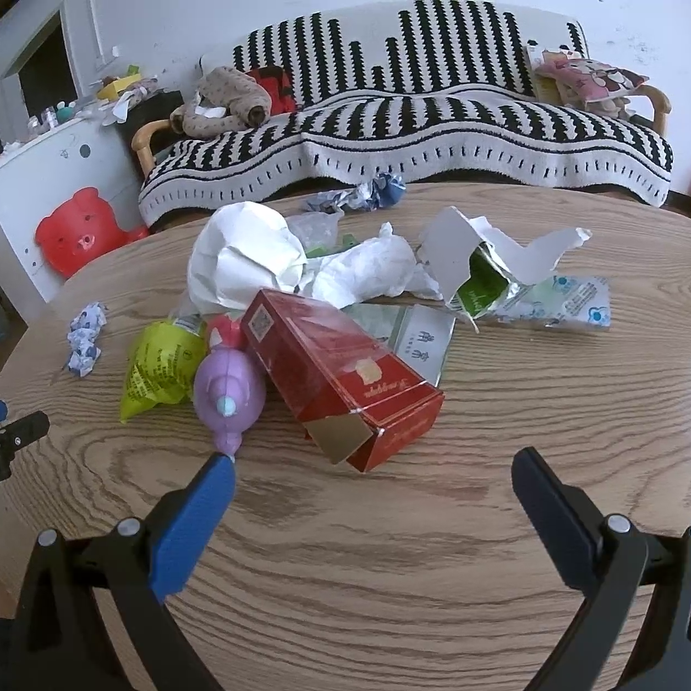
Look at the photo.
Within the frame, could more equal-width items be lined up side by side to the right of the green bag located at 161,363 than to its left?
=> yes
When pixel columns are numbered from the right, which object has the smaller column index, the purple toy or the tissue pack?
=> the tissue pack
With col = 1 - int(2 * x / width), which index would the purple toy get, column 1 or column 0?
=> column 1
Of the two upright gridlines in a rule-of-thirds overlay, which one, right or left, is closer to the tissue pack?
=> right
